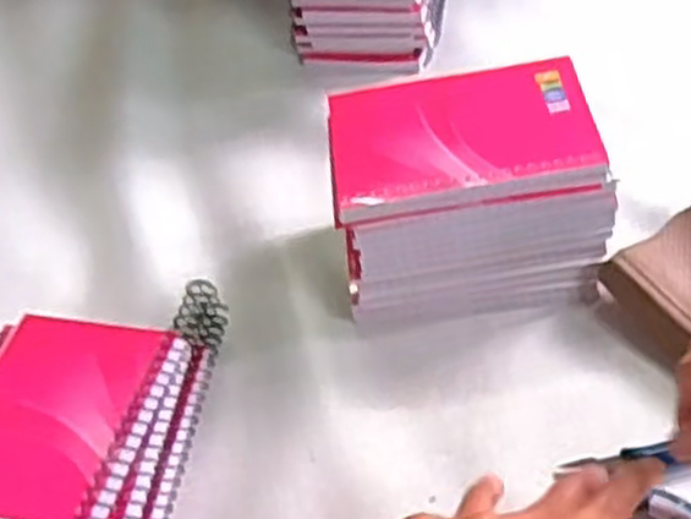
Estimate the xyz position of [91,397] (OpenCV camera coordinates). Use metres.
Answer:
(-0.110, 0.060, 0.435)

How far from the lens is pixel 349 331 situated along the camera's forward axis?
0.50 m

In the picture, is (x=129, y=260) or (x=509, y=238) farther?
(x=129, y=260)

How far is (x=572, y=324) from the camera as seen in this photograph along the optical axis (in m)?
0.48

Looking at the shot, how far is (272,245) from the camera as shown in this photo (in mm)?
546

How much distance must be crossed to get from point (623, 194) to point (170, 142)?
28.7cm

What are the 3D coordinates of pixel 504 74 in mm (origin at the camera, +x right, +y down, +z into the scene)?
(84, -97, 476)

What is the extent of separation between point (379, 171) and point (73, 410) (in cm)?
17.3

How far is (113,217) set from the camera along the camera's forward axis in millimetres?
579

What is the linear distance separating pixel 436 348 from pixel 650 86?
0.730 ft

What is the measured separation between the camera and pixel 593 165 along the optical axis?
433 millimetres

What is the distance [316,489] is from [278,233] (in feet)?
0.53

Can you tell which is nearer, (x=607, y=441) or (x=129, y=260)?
(x=607, y=441)

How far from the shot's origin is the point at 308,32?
0.63m

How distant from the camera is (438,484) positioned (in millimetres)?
436

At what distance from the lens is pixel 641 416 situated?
43.4 centimetres

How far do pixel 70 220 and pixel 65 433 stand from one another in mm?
186

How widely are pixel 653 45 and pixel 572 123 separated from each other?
17.4cm

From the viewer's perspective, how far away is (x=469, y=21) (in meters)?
0.64

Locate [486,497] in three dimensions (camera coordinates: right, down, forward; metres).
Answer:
(0.058, 0.097, 0.378)
